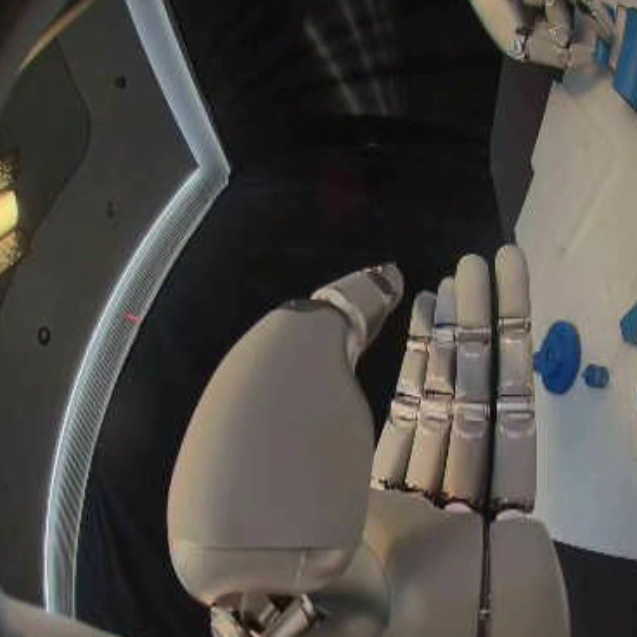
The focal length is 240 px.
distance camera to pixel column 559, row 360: 13 centimetres.
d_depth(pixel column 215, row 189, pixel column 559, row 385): 155 centimetres.
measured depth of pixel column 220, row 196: 170 centimetres.
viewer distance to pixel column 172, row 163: 142 centimetres.
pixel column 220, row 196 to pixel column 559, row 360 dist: 201 centimetres.
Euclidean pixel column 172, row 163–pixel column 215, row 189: 37 centimetres.
